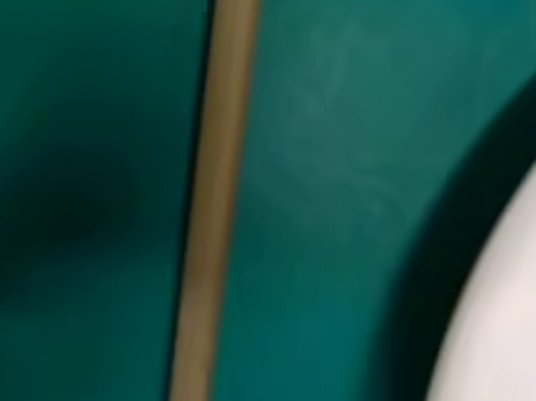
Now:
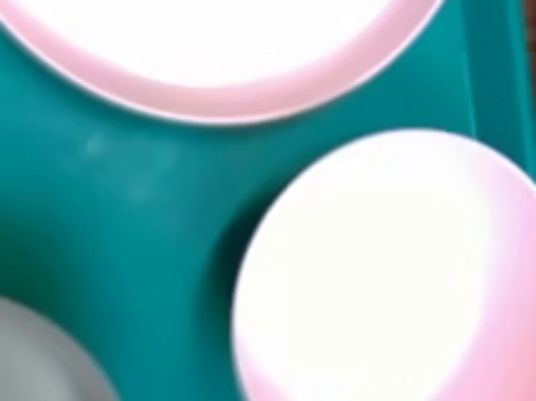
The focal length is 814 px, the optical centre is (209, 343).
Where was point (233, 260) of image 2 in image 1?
out of view
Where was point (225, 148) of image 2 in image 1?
out of view
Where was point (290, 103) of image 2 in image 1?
out of view
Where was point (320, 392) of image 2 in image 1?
out of view
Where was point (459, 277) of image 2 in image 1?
out of view
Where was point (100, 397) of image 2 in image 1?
out of view
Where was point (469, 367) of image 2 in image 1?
out of view
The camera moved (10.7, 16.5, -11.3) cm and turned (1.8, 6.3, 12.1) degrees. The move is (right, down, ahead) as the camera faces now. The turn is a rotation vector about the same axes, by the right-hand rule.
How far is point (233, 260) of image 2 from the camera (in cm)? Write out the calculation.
Same point in image 1: out of view, so can't triangulate
Estimated depth: about 29.5 cm
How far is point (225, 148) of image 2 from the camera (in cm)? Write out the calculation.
Same point in image 1: out of view, so can't triangulate
Estimated depth: about 28.8 cm
